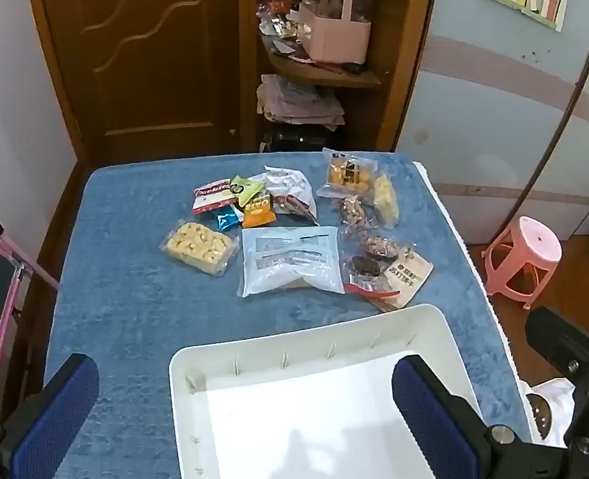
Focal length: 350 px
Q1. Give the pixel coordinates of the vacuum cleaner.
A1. Can't see any vacuum cleaner

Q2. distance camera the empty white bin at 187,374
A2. About 13.9 inches

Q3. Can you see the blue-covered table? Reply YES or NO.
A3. YES

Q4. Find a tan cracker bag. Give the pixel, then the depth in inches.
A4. 409,278, 20.0 inches

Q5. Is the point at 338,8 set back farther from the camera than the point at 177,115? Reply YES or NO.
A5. NO

